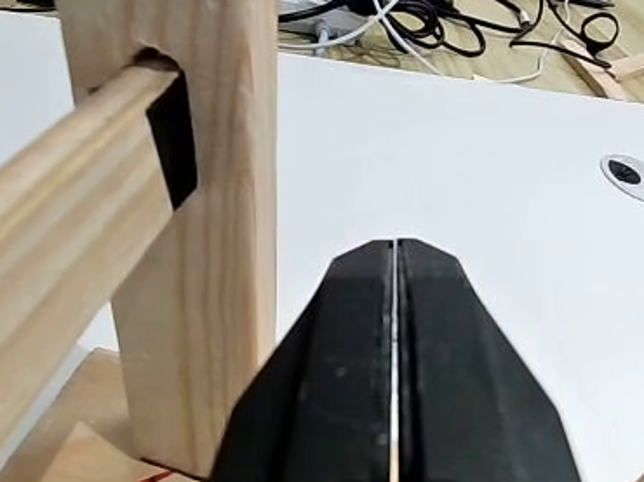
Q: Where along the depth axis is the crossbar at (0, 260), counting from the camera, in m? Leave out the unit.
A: 0.062
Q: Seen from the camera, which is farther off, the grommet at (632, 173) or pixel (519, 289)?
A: grommet at (632, 173)
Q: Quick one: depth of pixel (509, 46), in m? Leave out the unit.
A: 0.547
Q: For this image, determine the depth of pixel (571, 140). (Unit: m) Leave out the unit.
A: 0.403
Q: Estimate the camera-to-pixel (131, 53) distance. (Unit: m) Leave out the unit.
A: 0.097
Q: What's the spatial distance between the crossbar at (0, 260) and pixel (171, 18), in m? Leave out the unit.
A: 0.052
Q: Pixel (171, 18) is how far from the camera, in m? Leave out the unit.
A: 0.094
